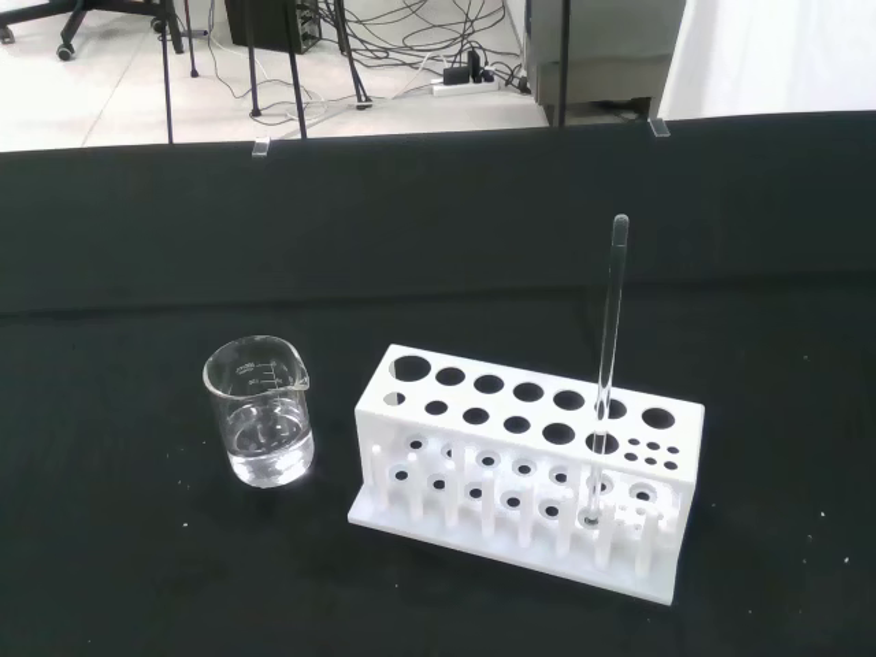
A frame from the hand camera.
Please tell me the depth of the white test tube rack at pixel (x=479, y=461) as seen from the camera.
approximately 57.1 cm
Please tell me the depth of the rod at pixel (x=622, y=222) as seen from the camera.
approximately 45.3 cm
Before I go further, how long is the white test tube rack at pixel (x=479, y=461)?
approximately 22.5 cm
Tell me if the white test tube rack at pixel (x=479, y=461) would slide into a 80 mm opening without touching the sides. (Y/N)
N
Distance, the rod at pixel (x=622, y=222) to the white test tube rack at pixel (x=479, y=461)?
approximately 20.3 cm
